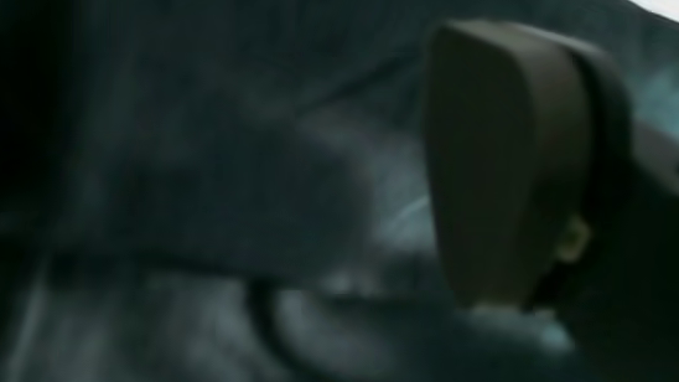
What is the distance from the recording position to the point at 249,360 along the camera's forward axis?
16.6cm

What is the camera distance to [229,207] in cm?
13.0

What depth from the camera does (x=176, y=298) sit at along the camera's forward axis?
0.480ft

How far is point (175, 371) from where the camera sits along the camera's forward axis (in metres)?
0.16

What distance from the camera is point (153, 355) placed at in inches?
5.99

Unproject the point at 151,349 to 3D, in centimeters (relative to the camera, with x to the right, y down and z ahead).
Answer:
(-4.3, 3.5, 15.2)

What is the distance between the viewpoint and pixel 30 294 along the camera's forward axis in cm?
13.0

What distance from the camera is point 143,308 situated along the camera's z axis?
0.477 feet

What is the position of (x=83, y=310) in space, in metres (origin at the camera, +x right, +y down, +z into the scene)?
(-0.054, 0.025, 0.139)

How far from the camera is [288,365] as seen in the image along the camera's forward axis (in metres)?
0.17

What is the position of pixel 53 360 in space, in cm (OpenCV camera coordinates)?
(-6.0, 3.6, 13.9)

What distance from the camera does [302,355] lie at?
17.3cm
